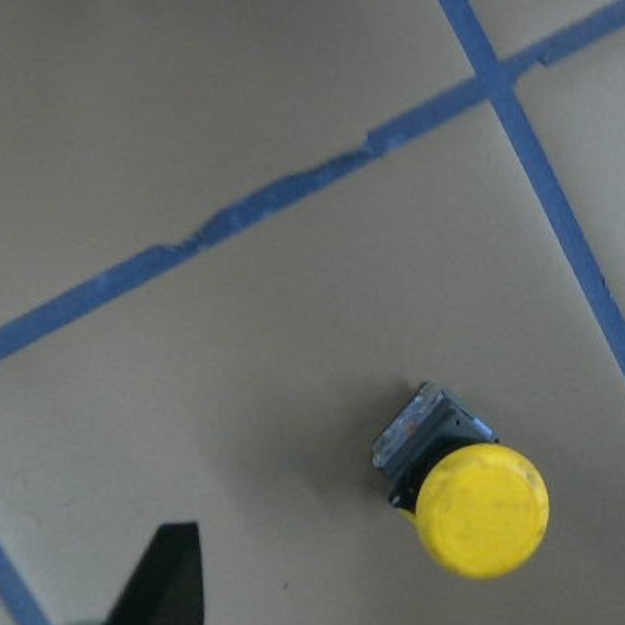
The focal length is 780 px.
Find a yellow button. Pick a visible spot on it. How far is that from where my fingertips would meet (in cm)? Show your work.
Where the fingertips would meet: at (428, 535), depth ≈ 16.0 cm
Yellow button: at (485, 498), depth ≈ 21.9 cm
Ahead = object depth - fingertip depth = 21.9 - 16.0 = 5.9 cm
Right of the fingertips ≈ 2.0 cm
Down from the fingertips ≈ 1.1 cm
Distance = sqrt(ahead^2 + right^2 + down^2) = sqrt(5.9^2 + 2.0^2 + 1.1^2) = 6.3 cm
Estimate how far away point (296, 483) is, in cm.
28.5
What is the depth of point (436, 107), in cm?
28.3
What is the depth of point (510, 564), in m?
0.221
